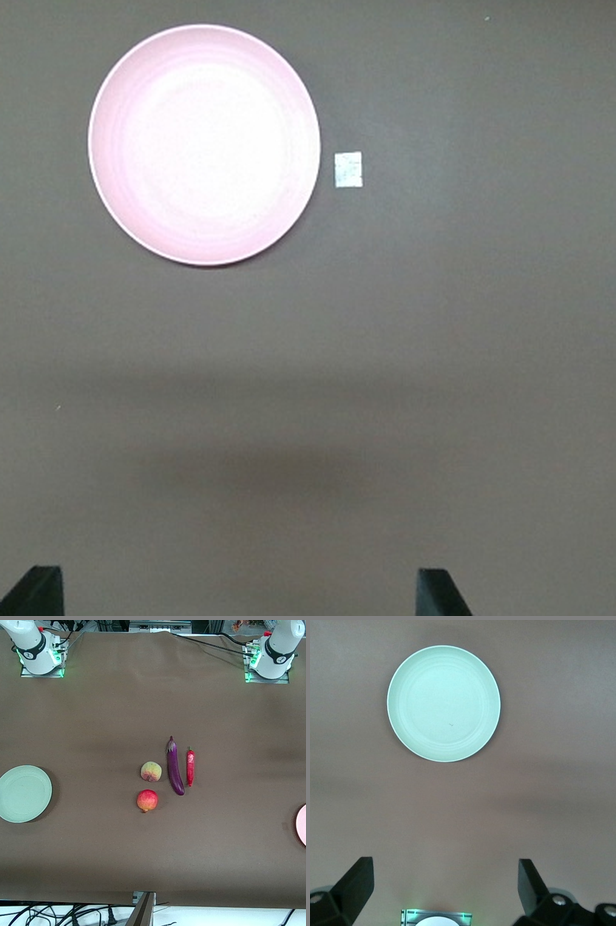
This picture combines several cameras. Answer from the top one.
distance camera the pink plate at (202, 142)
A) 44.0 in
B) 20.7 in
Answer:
B
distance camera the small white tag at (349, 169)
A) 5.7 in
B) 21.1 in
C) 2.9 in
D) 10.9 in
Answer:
B
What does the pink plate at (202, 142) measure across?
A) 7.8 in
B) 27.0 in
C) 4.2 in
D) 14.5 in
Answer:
A
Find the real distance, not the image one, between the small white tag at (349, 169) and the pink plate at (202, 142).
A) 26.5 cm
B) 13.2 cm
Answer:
B
